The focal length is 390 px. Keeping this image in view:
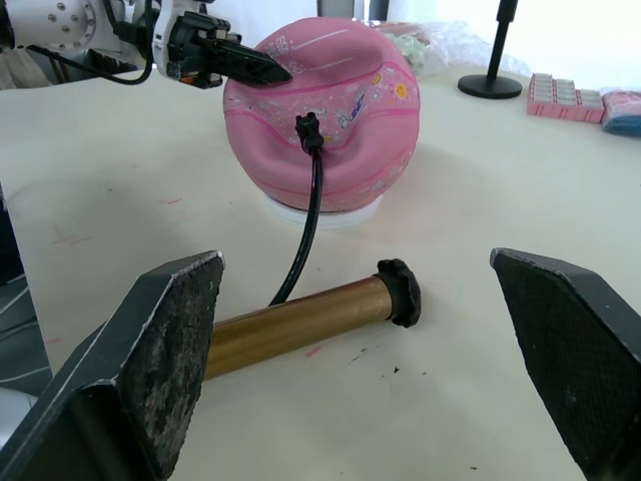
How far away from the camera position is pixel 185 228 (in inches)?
13.73

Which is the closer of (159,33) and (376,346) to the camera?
(376,346)

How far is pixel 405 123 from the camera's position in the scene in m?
0.294

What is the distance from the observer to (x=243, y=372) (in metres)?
0.236

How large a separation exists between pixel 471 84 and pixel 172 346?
0.651 metres

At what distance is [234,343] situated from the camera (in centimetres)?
21.9

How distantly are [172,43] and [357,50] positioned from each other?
155 millimetres

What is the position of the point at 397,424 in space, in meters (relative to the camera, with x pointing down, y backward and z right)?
(0.100, -0.208, 0.041)

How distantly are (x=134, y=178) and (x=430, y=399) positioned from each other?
36.6 cm

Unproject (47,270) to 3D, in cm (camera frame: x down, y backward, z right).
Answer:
(2.6, -30.9, -21.8)

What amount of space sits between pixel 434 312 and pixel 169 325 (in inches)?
8.94

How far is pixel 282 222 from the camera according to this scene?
1.159 feet

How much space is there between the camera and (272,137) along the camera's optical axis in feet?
1.058

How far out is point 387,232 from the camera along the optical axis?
1.112 ft

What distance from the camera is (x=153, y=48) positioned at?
333mm

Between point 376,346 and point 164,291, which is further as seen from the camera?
point 376,346

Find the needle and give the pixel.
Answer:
(308,131)

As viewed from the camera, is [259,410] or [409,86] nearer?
[259,410]
